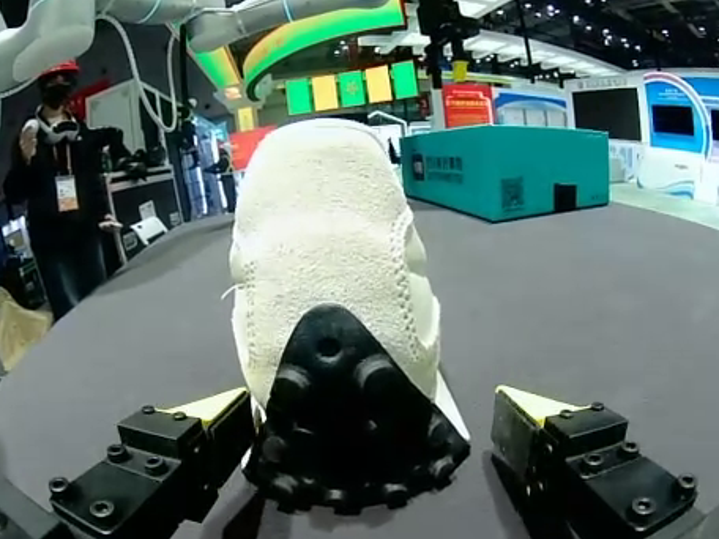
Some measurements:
If I'm looking through this camera, how far away is the surface at column 480, row 420 (m)? Answer: around 0.131 metres
How far from the camera would you say the surface at column 618, row 55 is (m)? Answer: around 4.256 metres
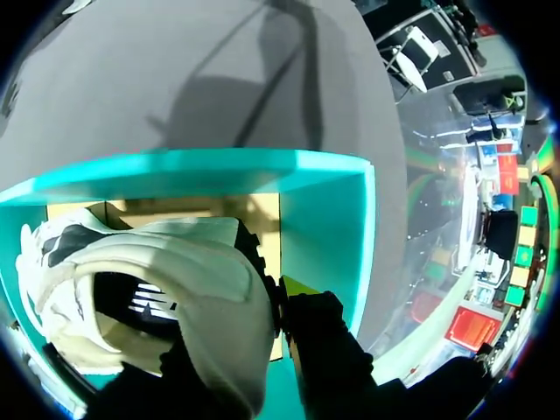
If I'm looking through this camera, how far away is the surface at column 307, row 219 (m)? Answer: around 0.154 metres
How far from the camera would you say the surface at column 357, row 216 is (m)? Answer: around 0.096 metres
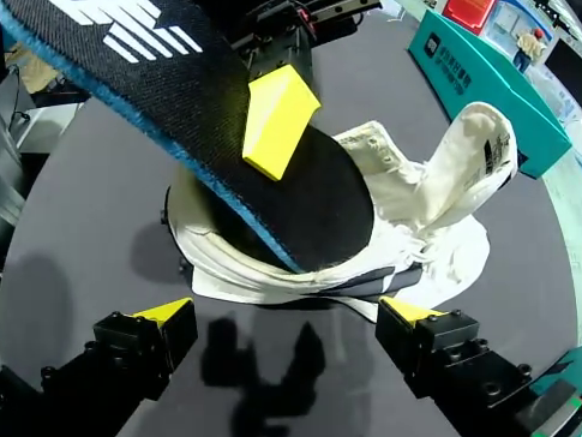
If I'm looking through this camera, how far away is the surface at column 391, row 407 (m)? Answer: around 0.168 metres
How far from the camera would you say the surface at column 435, row 167 is (m)? Answer: around 0.151 metres
